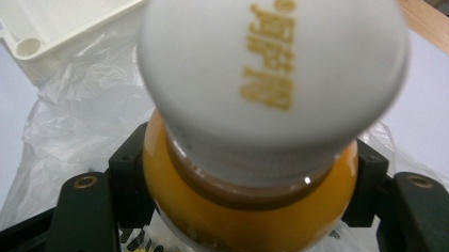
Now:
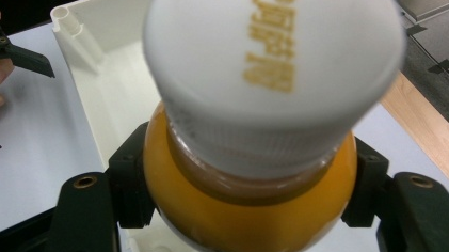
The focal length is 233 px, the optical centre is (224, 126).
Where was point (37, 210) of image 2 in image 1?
out of view
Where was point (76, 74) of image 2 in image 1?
out of view
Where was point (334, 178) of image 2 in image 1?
moved
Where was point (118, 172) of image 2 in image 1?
on the gripper
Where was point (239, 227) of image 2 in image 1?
moved
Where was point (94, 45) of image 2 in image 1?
out of view
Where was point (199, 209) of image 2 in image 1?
moved
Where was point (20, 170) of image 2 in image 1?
out of view
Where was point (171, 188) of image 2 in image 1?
moved
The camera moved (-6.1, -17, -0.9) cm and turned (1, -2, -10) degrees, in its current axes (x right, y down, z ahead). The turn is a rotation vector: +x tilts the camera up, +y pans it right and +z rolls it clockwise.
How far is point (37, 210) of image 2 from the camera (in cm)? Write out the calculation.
In image 1: out of view, so can't triangulate
Estimated depth ≈ 25.3 cm
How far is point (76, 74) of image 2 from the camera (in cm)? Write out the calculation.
In image 1: out of view, so can't triangulate
Estimated depth ≈ 28.9 cm
